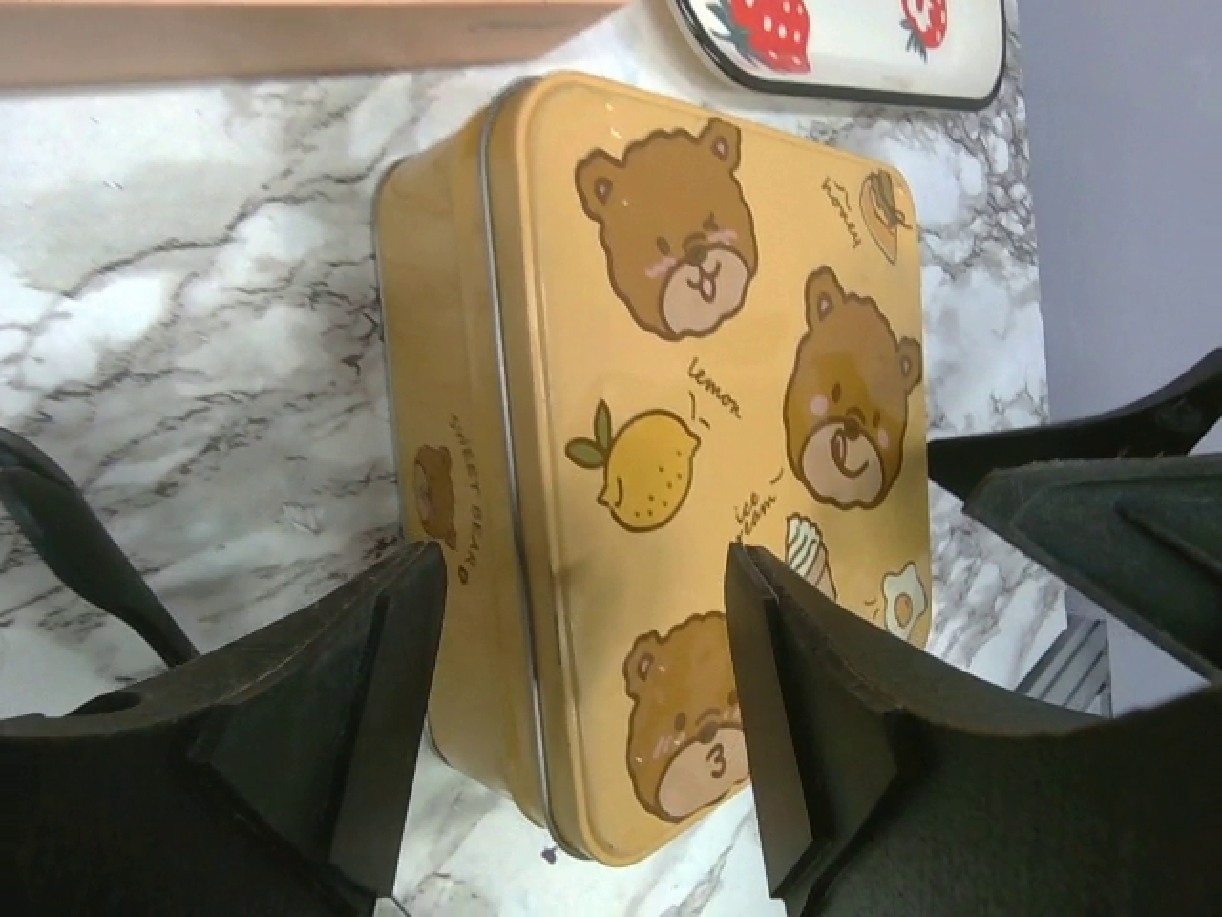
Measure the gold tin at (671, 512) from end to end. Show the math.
Physical size ~ 18.1 cm
Edges: (633, 90), (699, 816)
Size in the image = sqrt((699 - 633)**2 + (816 - 90)**2) = 729 px
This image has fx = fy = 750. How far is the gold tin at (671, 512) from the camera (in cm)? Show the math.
Depth = focal length * physical size / size in the image = 750 * 18.1 / 729 = 18.6 cm
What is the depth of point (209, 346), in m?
0.176
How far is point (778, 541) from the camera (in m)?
0.219
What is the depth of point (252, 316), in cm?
18.2
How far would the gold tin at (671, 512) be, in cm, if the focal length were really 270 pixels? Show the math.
Depth = focal length * physical size / size in the image = 270 * 18.1 / 729 = 6.7 cm
